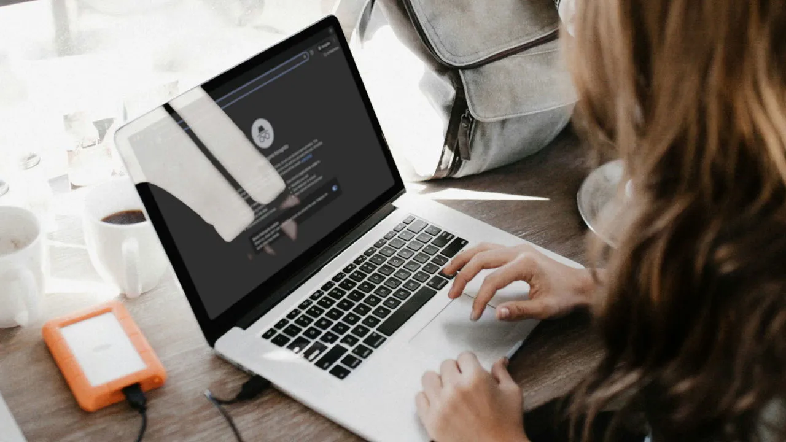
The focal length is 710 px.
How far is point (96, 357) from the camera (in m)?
0.724
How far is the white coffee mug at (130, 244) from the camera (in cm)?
79.9
